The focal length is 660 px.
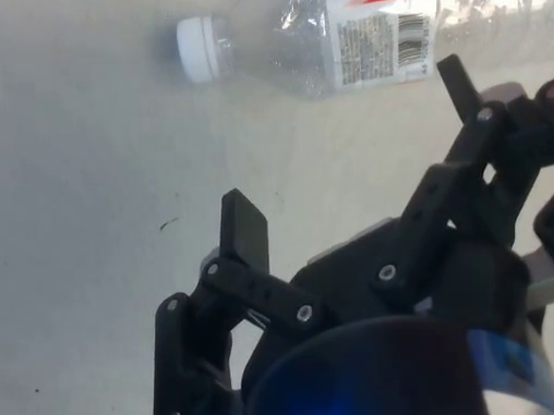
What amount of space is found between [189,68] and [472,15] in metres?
0.135

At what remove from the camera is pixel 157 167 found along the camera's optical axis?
41.8cm

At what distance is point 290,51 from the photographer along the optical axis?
31.7 cm

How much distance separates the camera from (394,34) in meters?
0.310

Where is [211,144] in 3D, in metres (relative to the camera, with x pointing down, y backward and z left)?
(-0.039, -0.411, 0.041)

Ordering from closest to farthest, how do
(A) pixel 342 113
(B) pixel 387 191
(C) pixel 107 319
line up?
(A) pixel 342 113, (B) pixel 387 191, (C) pixel 107 319

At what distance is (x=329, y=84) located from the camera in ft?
1.066

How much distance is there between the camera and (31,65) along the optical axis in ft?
1.219

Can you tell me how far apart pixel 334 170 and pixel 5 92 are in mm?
202

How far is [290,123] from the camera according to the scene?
1.332 feet

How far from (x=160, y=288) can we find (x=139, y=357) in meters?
0.081

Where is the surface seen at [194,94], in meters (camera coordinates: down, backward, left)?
(-0.066, -0.389, 0.048)

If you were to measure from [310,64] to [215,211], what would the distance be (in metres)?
0.154

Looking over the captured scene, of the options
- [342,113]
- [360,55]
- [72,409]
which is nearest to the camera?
[360,55]

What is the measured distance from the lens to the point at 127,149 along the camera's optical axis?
0.409 metres

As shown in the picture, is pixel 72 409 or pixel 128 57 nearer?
pixel 128 57

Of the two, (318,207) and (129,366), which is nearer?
(318,207)

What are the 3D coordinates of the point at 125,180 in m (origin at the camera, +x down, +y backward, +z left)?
(-0.017, -0.423, 0.096)

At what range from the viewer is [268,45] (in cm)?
31.9

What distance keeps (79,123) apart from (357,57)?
0.175 m

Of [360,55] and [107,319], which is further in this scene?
[107,319]

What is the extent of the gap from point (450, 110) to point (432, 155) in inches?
1.28

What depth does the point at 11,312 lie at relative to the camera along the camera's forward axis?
1.597 ft
